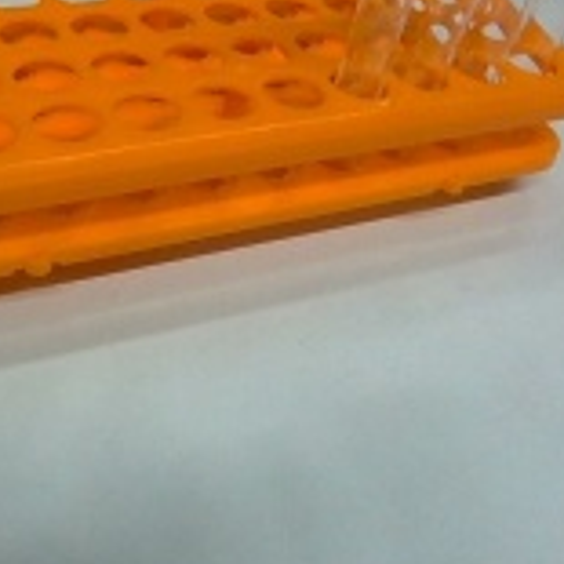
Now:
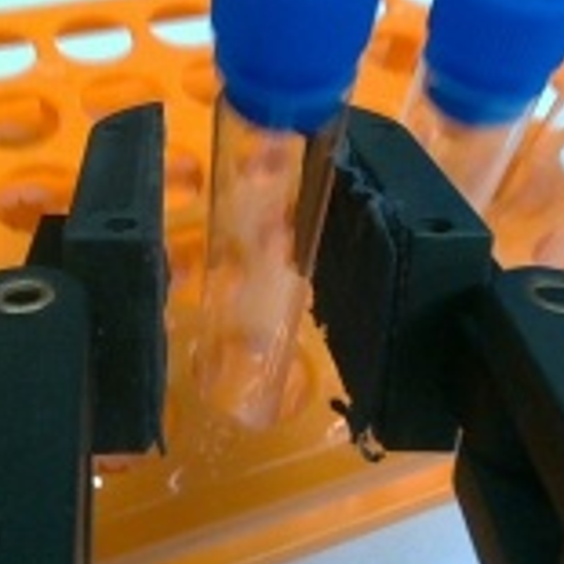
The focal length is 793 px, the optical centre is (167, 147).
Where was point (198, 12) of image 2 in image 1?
out of view
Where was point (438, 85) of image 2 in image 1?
out of view
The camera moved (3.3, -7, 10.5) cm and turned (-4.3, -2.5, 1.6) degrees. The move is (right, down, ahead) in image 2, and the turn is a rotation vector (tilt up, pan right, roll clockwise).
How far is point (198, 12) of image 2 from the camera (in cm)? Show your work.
Same point in image 1: out of view, so can't triangulate
Depth ≈ 19.5 cm
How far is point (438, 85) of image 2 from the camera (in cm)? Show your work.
Same point in image 1: out of view, so can't triangulate
Depth ≈ 8.6 cm
